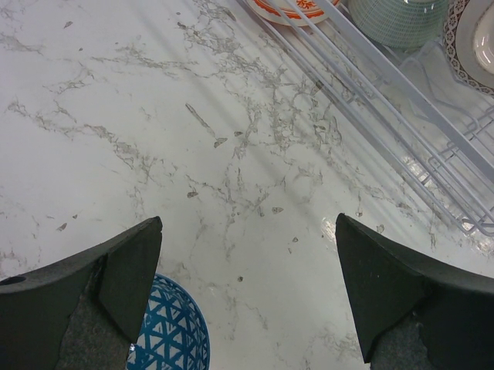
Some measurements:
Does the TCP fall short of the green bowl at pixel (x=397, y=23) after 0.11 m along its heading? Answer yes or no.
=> Yes.
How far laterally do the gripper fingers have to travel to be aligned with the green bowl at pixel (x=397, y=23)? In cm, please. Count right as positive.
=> 15.0
